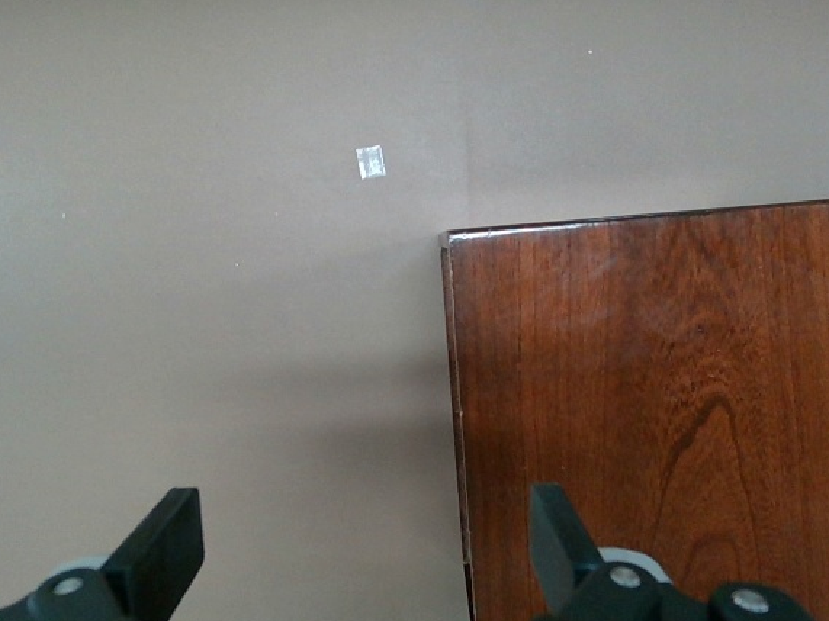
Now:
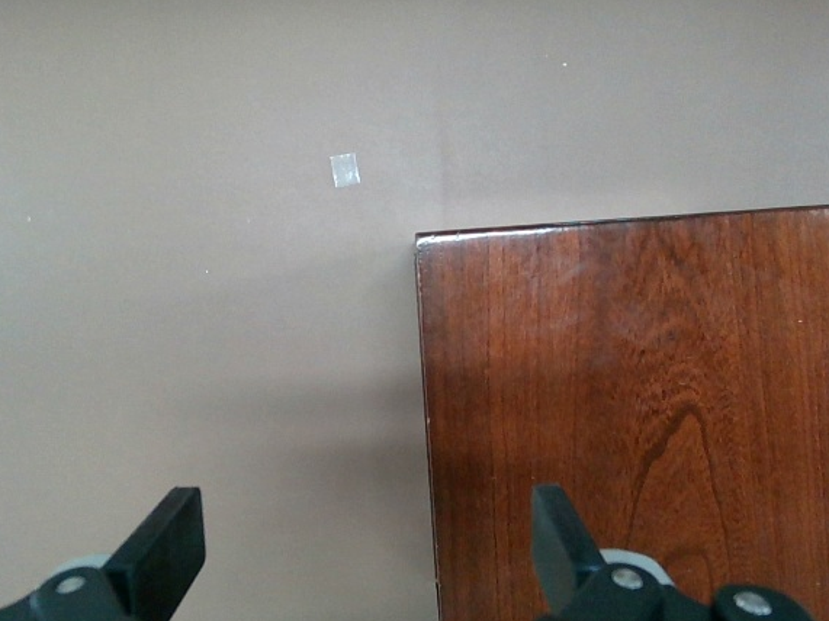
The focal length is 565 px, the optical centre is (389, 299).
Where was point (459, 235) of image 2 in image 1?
[490, 232]
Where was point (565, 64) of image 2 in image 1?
[591, 52]
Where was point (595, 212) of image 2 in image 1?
[621, 201]
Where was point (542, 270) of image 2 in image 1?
[572, 266]
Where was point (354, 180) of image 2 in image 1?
[380, 172]
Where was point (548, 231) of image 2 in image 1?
[578, 227]
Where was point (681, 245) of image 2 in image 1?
[712, 240]
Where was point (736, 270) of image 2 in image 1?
[767, 264]
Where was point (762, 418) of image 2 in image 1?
[792, 409]
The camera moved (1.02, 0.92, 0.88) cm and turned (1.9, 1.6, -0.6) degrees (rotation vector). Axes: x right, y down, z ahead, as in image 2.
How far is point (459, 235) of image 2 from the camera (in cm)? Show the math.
Same point in image 1: (490, 232)
Lens distortion: small
Without the rotation = (490, 232) rotated by (-1.9, -1.6, 0.6) degrees = (474, 252)
Parallax in y = 252 - 235 = 17 px
Pixels from centre = 252 - 299 = -47 px
Depth = (focal length · move down - pixels from centre · move ahead) / parallax = (565 · 0.92 - (-47) · 0.88) / 17 = (519.8 - (-41.36)) / 17 = 561.16 / 17 = 33.0 cm
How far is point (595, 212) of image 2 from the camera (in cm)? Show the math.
Same point in image 1: (621, 201)
Lens distortion: small
Without the rotation = (621, 201) rotated by (-1.9, -1.6, 0.6) degrees = (603, 223)
Parallax in y = 223 - 212 = 11 px
Pixels from centre = 223 - 299 = -76 px
Depth = (focal length · move down - pixels from centre · move ahead) / parallax = (565 · 0.92 - (-76) · 0.88) / 11 = (519.8 - (-66.88)) / 11 = 586.68 / 11 = 53.3 cm
